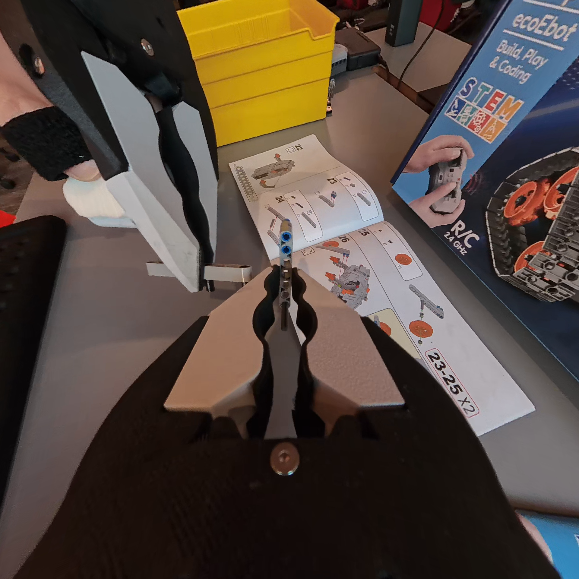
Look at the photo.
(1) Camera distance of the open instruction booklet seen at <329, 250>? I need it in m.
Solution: 0.229 metres.
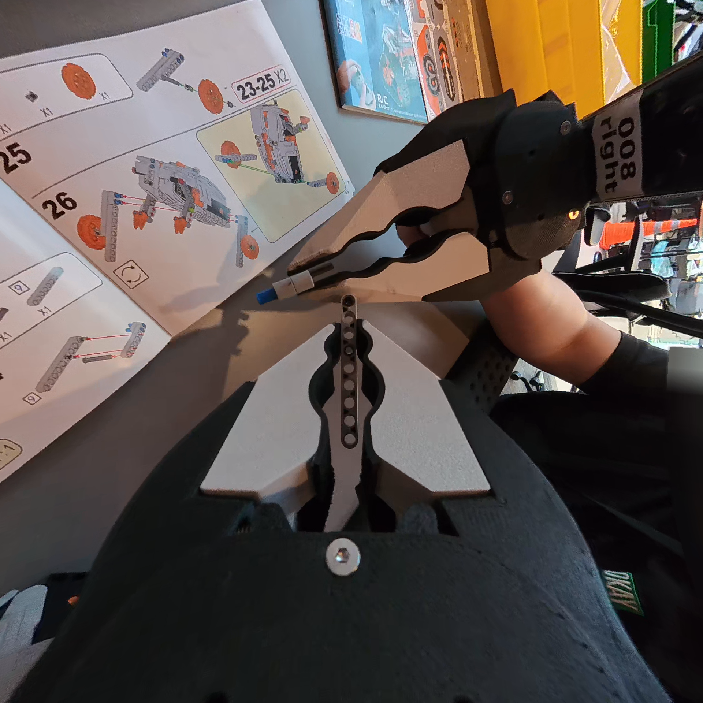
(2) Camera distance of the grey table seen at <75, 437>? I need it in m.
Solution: 0.151 metres.
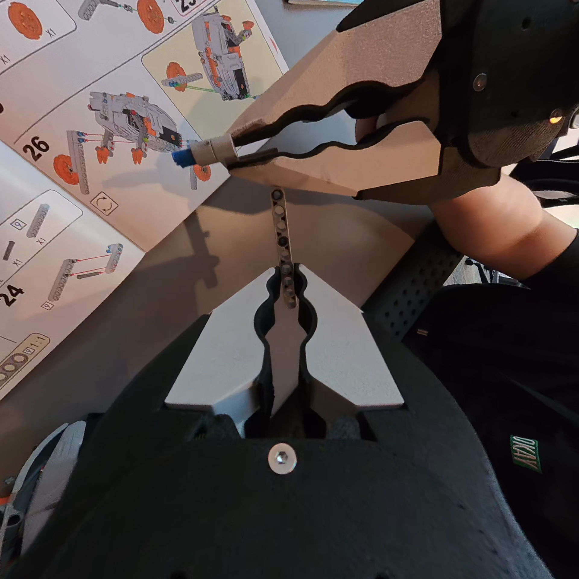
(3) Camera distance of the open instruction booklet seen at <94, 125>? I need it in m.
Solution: 0.141 metres.
